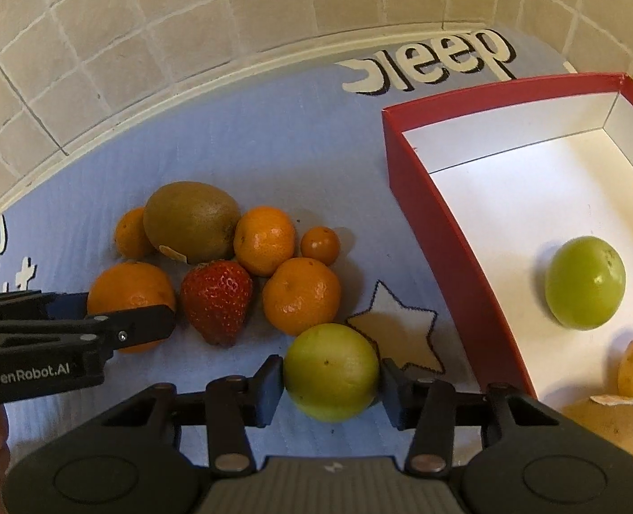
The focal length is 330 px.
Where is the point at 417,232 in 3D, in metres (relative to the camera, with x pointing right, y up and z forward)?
(0.060, 0.015, 0.192)

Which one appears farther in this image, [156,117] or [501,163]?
[156,117]

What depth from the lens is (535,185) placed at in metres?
0.193

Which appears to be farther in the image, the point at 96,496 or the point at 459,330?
the point at 459,330

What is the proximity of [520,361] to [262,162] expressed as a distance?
0.216 metres

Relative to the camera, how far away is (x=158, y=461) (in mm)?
49

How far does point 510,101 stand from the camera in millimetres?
166

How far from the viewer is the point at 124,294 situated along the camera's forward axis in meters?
0.163

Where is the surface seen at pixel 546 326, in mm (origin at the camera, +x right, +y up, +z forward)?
(132, -38, 155)

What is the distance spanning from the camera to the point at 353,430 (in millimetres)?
153

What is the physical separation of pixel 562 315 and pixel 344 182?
16.3 cm

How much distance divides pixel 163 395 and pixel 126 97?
0.322m

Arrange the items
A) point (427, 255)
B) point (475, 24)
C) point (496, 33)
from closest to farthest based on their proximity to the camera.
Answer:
point (427, 255), point (496, 33), point (475, 24)

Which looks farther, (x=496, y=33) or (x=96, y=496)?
(x=496, y=33)

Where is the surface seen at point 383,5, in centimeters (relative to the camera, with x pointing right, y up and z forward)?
(6.4, 26.1, 26.5)

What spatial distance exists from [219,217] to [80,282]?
14.7 centimetres

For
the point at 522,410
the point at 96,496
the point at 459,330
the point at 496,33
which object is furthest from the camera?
the point at 496,33

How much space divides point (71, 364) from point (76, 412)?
127 mm

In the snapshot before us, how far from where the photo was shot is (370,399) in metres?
0.120

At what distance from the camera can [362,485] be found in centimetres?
4.7

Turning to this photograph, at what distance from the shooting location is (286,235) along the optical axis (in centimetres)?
18.4

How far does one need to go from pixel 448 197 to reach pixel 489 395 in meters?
0.152

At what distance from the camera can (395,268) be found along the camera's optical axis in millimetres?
192
